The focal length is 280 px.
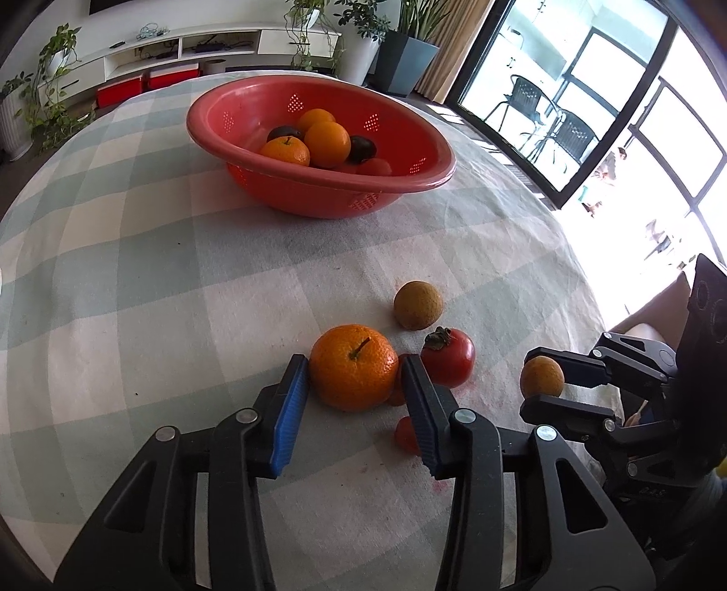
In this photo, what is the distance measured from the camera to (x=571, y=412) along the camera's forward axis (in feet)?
0.366

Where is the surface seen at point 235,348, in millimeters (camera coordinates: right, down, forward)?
(-63, 29, 136)

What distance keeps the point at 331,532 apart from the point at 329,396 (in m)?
0.072

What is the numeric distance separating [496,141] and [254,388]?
9.061 ft

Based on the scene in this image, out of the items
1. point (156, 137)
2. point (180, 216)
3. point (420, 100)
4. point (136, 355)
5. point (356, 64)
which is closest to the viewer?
point (136, 355)

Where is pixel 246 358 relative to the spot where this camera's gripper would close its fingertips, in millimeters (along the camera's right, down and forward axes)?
(-56, -1, 5)

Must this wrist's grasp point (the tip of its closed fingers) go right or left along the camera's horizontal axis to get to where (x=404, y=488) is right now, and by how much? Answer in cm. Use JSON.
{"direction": "right", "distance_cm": 2.6}

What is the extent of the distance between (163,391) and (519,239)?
1.139ft

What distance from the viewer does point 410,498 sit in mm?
117

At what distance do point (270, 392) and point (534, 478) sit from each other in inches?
3.50

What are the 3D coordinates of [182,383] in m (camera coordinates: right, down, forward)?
(-0.087, 0.046, 0.117)

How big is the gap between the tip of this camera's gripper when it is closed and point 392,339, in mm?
44

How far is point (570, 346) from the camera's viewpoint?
0.702 feet

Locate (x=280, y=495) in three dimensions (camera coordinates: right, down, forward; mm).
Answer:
(-35, 95, 103)

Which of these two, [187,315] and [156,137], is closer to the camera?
[187,315]

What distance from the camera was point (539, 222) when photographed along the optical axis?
12.83 inches

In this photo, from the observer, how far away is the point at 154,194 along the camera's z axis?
171mm

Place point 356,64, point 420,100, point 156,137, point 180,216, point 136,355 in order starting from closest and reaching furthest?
point 136,355 → point 180,216 → point 156,137 → point 356,64 → point 420,100

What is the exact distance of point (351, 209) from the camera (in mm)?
181

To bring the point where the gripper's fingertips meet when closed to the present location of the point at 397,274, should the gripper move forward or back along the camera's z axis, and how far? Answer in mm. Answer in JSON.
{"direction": "forward", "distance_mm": 65}

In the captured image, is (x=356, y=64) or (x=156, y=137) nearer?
(x=156, y=137)

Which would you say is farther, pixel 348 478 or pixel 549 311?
pixel 549 311

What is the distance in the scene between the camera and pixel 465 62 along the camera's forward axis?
6.270ft

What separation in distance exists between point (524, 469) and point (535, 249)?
29.3 centimetres

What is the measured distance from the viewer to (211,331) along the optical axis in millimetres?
136

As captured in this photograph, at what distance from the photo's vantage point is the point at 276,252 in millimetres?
176

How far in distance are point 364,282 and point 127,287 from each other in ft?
0.507
